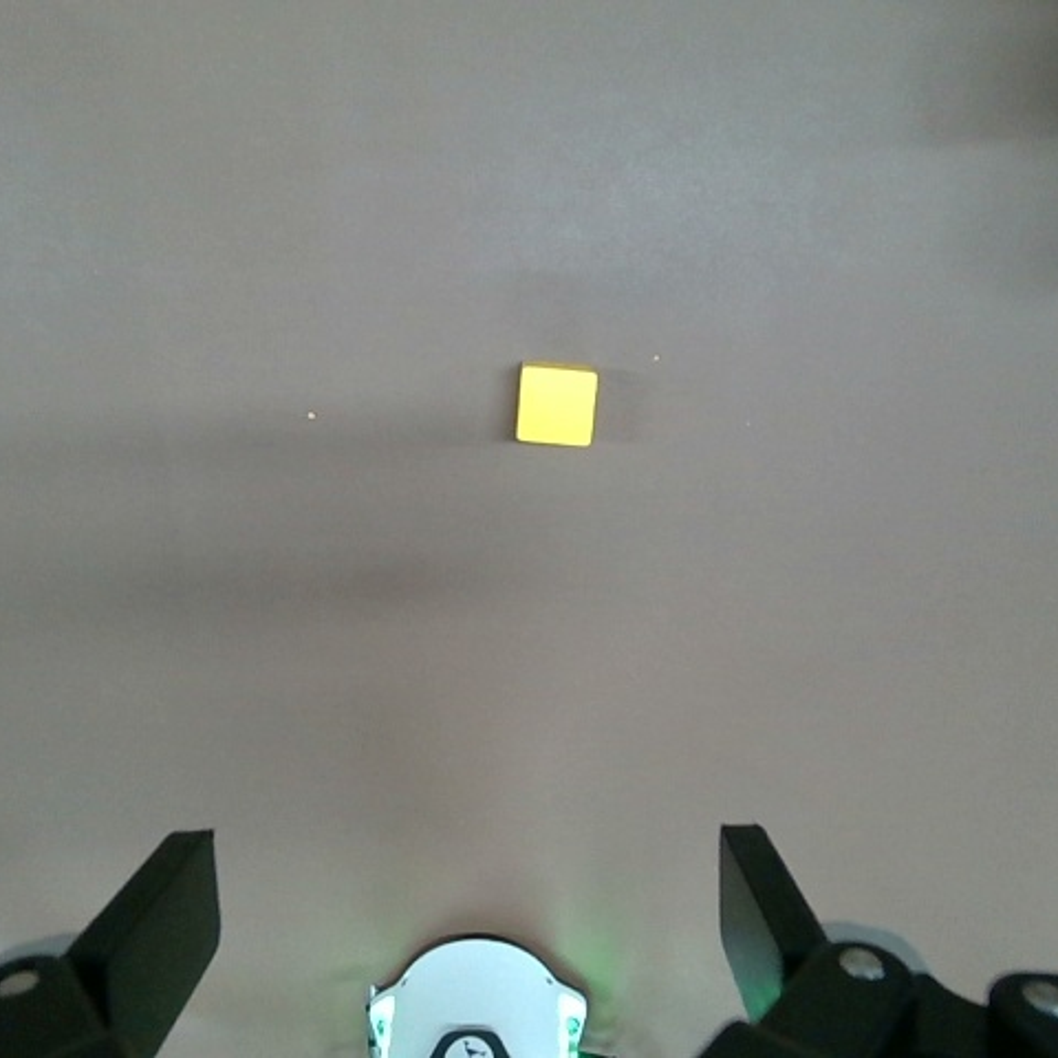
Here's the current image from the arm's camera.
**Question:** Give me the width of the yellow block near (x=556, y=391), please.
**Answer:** Close to 2.0 in.

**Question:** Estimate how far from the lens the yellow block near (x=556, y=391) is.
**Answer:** About 22.3 in from the camera.

